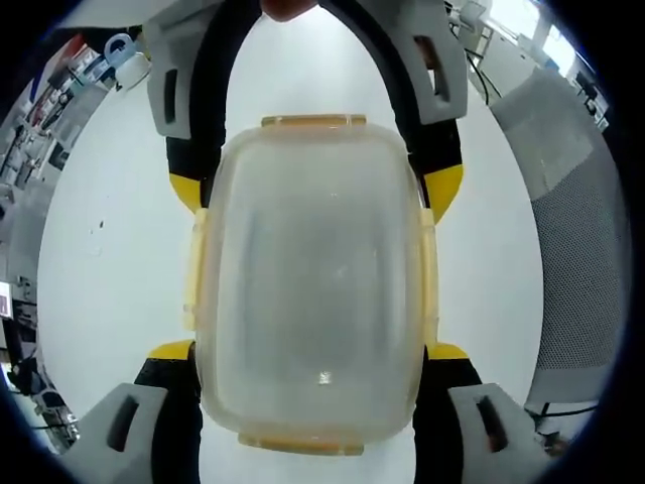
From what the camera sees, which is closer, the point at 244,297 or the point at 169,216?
the point at 244,297

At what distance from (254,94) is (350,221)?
0.720ft

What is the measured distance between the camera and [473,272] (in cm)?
15.3

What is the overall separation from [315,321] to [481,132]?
29.8 centimetres

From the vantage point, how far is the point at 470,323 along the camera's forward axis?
142mm

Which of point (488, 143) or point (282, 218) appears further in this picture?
point (488, 143)

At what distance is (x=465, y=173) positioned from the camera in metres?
0.176

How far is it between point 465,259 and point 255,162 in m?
0.192

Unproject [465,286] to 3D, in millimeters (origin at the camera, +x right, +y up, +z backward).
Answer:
(128, -37, -150)

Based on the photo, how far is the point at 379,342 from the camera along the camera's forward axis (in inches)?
4.85

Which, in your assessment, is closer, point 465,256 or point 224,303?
point 224,303

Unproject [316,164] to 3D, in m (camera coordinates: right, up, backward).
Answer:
(0.000, 0.056, -0.145)

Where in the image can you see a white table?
(111, 262)

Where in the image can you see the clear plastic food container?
(314, 282)

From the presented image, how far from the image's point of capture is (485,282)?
14.9 cm

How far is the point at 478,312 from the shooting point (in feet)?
0.471

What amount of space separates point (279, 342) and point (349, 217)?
0.309 ft

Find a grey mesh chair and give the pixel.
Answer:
(574, 222)

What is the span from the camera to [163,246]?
0.575 feet

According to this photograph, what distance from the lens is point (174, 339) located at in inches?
6.03
